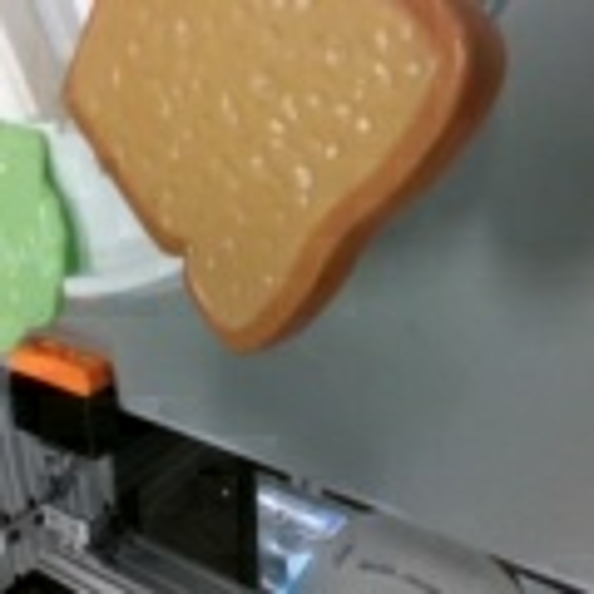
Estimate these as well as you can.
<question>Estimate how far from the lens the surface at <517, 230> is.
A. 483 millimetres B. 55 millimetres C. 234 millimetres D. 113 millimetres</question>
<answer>C</answer>
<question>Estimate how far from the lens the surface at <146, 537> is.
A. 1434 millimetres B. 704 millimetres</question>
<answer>B</answer>
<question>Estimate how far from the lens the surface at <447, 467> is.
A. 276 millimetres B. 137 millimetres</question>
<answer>A</answer>
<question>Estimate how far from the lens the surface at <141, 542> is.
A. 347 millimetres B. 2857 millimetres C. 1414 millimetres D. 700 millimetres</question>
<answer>D</answer>
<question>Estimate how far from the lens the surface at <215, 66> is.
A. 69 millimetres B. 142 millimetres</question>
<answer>B</answer>
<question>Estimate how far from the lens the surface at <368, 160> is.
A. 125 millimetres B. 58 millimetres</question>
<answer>A</answer>
